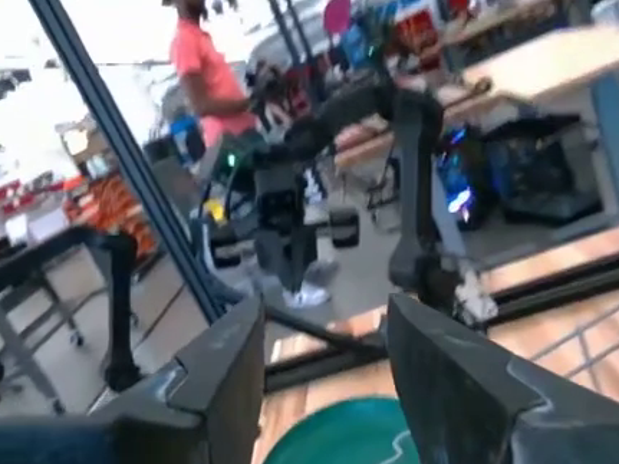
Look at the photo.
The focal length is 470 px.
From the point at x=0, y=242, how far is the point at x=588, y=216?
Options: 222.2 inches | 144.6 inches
144.6 inches
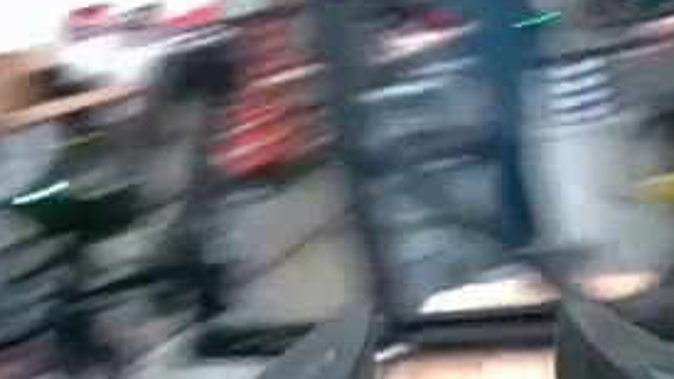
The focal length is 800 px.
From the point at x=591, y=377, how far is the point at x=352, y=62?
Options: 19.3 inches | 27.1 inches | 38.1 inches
27.1 inches
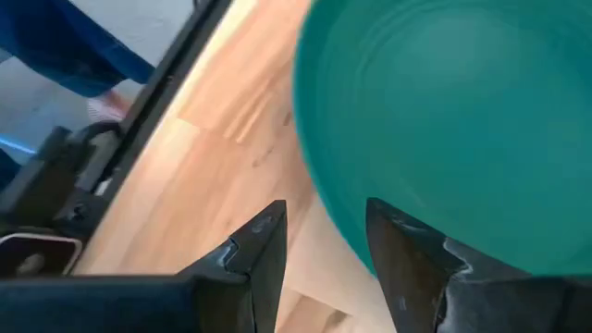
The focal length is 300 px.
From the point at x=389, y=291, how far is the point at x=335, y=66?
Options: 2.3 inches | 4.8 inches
4.8 inches
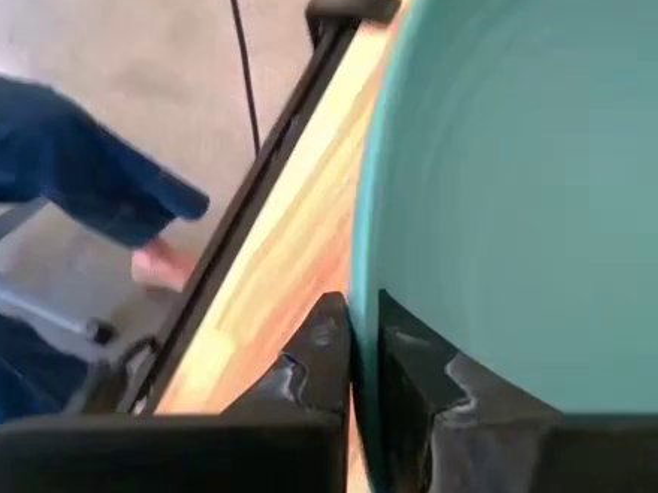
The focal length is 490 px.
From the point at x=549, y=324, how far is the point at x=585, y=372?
0.7 inches
